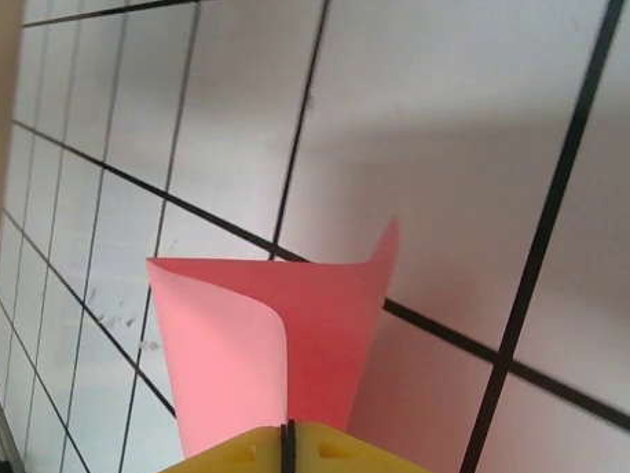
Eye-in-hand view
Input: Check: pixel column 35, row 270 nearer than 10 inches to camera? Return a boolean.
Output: false
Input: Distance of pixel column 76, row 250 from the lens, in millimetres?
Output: 388 millimetres
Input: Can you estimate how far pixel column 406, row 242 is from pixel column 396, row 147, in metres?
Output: 0.029 metres
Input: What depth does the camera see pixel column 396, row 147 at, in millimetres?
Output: 167 millimetres
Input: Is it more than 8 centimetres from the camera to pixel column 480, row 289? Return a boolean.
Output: true
